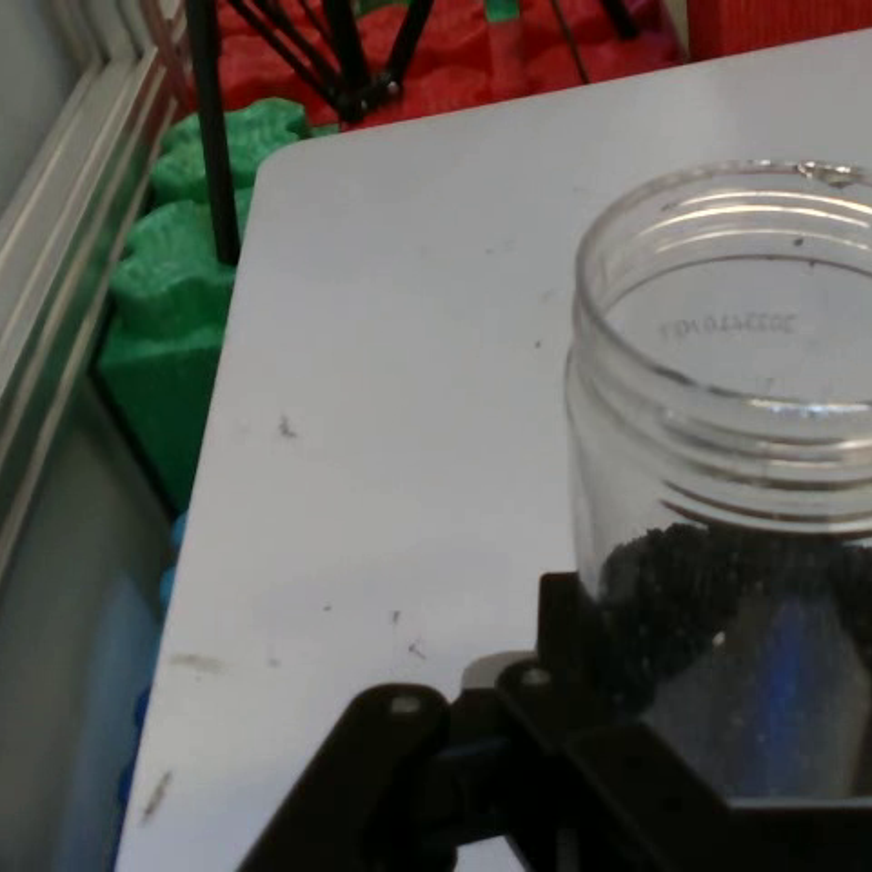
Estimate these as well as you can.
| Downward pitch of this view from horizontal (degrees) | 39 deg |
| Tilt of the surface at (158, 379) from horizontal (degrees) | 89 deg |
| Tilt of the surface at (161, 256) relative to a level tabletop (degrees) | 2 deg |
